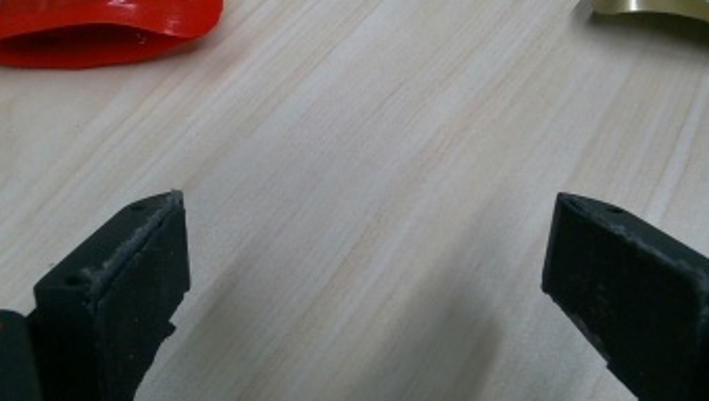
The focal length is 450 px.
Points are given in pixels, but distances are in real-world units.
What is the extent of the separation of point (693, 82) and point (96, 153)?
0.622ft

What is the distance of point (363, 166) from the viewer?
0.131 metres

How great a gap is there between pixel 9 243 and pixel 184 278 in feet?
0.204

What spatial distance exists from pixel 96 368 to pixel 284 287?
57 millimetres

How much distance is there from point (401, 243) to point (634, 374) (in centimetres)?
6.0

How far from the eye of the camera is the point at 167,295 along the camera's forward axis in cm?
8.1

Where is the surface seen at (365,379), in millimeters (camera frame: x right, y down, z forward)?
(3, 42, 109)

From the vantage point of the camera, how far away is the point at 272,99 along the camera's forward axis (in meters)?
0.138

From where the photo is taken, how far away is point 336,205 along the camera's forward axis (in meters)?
0.126

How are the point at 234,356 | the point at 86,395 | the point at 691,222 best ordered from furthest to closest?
the point at 691,222 > the point at 234,356 > the point at 86,395

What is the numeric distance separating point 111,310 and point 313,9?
124mm

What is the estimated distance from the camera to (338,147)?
133mm

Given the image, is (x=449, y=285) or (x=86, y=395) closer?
(x=86, y=395)

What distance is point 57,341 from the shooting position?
0.197 feet

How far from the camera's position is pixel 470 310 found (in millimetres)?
118

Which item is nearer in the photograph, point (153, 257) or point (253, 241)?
point (153, 257)

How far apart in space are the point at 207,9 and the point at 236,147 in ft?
0.149

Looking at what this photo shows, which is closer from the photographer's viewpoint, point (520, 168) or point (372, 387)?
point (372, 387)

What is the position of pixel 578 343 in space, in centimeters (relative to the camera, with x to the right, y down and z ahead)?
(5.5, 3.5, 11.6)

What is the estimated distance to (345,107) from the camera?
0.139 meters

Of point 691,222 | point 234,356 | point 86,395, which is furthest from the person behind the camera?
point 691,222

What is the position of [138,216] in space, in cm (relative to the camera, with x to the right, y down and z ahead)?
(-3.8, 0.3, 7.8)

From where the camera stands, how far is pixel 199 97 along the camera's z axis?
0.446 ft
